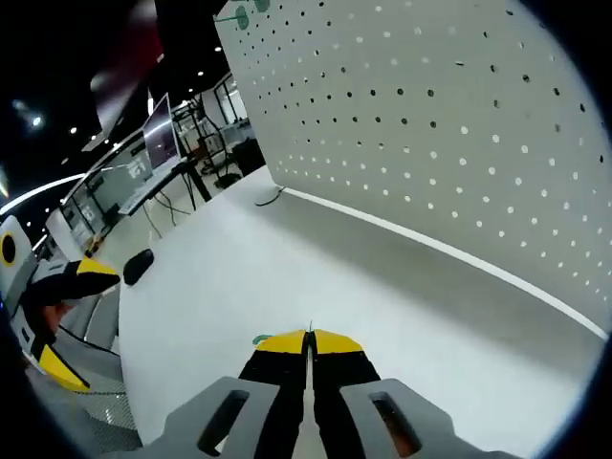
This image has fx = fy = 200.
Next: the spot at pixel column 438, row 270 or the spot at pixel column 172, row 309, which is closer to the camera?
A: the spot at pixel column 438, row 270
B: the spot at pixel column 172, row 309
A
What is the distance between the camera and the spot at pixel column 459, row 218?
A: 14.6cm
B: 8.5cm
A
Which has more distance from the camera: the spot at pixel column 386, row 299 or the spot at pixel column 266, row 81?
A: the spot at pixel column 386, row 299
B: the spot at pixel column 266, row 81
B
Measure the straight-line distance from the spot at pixel column 438, row 270 to the spot at pixel column 459, row 218.
A: 5.5cm
B: 3.0cm
C: 1.7cm
A
